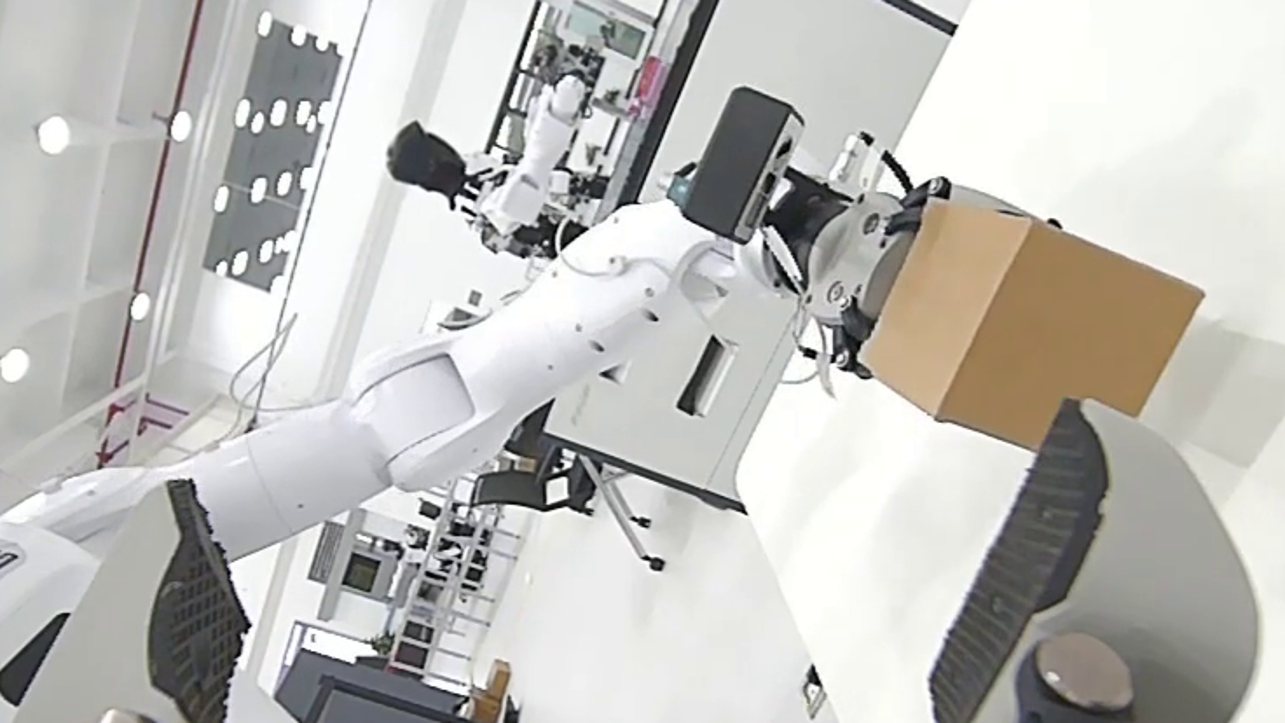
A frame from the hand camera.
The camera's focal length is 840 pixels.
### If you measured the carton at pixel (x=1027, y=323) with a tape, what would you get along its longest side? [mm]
I make the carton at pixel (x=1027, y=323) about 115 millimetres.

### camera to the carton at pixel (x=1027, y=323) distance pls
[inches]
Maybe 12.3 inches.

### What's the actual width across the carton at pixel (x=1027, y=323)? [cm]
That'd be about 8.1 centimetres.

